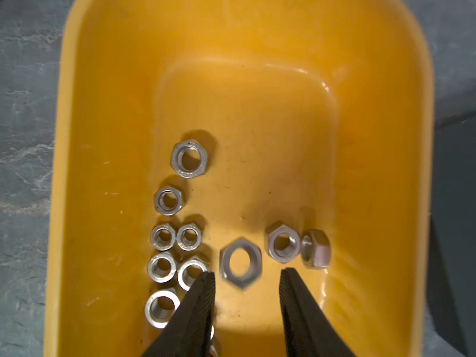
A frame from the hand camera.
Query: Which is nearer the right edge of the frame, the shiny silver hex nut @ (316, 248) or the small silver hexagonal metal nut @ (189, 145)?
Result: The shiny silver hex nut.
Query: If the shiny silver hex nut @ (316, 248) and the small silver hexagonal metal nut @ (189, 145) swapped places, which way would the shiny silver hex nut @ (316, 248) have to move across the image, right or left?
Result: Left.
